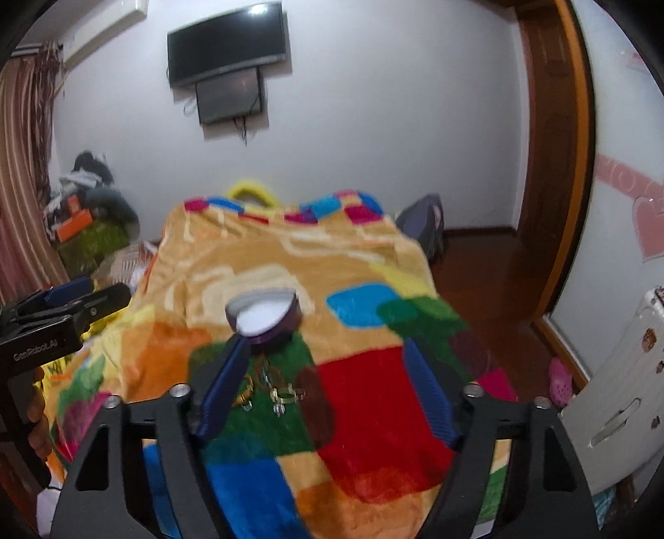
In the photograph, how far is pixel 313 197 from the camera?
5.138 feet

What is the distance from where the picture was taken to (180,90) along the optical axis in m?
1.097

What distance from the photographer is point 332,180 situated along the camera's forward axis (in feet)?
4.972

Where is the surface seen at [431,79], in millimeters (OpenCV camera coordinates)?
(675, -1222, 1154)

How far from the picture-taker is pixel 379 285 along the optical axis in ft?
1.316

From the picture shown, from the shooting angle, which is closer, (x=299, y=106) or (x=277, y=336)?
(x=277, y=336)

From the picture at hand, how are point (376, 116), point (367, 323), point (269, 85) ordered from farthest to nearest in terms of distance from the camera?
1. point (376, 116)
2. point (269, 85)
3. point (367, 323)

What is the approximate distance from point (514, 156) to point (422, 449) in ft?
7.063

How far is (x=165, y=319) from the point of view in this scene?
32.8cm

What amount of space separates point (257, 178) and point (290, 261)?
1.195m

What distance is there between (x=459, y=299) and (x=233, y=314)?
1229 millimetres

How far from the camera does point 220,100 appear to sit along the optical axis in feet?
3.693

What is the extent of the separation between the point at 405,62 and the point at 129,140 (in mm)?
1868

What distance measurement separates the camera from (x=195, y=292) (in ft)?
1.383

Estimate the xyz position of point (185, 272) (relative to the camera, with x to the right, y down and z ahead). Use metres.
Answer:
(-0.297, -0.005, 0.497)

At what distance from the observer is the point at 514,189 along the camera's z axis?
1572 millimetres

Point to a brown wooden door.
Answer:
(552,124)

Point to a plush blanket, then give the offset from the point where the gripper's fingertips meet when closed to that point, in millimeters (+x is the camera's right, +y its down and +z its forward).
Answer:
(290, 257), offset (-65, -69, 363)

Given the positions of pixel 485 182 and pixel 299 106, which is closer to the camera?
pixel 299 106
